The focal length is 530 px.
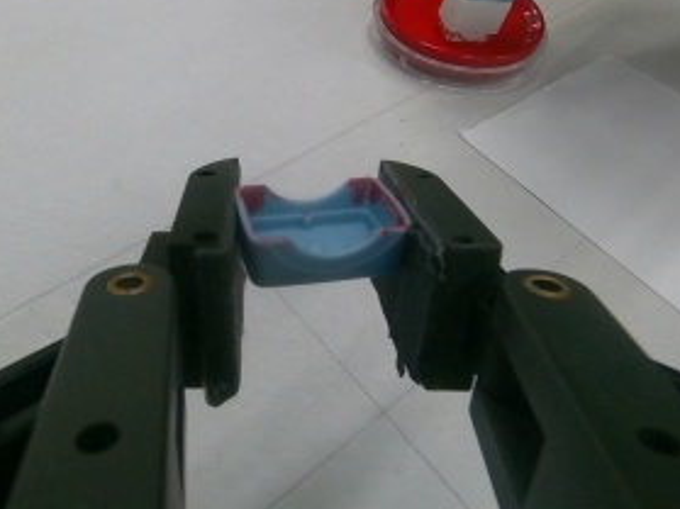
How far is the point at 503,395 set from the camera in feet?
0.271

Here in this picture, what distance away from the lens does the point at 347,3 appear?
26.9cm

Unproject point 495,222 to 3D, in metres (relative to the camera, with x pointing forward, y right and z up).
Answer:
(0.198, 0.055, 0.011)

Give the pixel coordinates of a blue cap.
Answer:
(318, 232)

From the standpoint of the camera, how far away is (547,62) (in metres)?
0.261

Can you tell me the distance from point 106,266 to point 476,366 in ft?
0.398

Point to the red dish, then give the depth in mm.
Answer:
(408, 20), 244 mm

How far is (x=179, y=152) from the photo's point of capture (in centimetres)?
19.5

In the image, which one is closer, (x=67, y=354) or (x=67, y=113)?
(x=67, y=354)

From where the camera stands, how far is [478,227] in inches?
3.62

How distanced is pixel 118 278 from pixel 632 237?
0.188 meters

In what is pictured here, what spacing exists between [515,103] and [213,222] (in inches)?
7.46

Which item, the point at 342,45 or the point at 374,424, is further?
the point at 342,45

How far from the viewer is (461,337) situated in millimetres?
91

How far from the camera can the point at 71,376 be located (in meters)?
0.057

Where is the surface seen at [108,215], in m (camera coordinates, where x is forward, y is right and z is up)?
(0.173, -0.080, 0.013)

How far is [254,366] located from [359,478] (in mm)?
41

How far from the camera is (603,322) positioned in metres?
0.076

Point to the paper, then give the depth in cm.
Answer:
(659,171), 22.7 cm

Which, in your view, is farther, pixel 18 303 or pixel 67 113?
pixel 67 113
